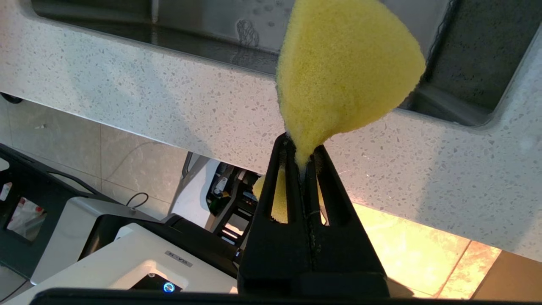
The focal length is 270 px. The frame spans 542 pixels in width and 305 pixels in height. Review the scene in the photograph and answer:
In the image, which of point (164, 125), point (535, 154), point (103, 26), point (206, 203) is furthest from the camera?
point (206, 203)

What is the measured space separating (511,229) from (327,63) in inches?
10.92

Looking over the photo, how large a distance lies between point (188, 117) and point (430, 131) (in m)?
0.244

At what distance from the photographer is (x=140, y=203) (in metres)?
1.444

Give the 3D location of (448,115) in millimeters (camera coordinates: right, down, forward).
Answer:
(180, -37, 272)

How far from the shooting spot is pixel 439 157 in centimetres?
25.1

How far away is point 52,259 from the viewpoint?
0.406 metres

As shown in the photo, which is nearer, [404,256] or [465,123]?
[465,123]

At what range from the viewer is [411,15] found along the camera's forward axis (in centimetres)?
41.4

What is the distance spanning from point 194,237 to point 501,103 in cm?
45.3

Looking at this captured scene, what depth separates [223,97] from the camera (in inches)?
11.18

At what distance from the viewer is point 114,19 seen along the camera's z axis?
1.380 feet

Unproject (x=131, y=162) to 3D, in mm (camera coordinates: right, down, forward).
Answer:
(-725, 50, 1412)

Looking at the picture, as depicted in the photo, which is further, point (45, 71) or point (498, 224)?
point (45, 71)

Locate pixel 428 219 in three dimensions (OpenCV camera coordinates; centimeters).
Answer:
(15.9, 6.7, 27.1)

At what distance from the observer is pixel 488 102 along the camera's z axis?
25.2cm

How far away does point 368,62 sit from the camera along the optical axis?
0.105 meters

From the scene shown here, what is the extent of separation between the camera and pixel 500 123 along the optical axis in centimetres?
23.1

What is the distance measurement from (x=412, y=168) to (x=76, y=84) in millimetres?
388

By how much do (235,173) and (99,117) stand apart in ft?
2.515

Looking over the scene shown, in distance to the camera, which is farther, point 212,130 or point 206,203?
point 206,203

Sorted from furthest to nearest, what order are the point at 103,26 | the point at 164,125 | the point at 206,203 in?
the point at 206,203, the point at 103,26, the point at 164,125

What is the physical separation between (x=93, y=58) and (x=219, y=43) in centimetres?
19.5
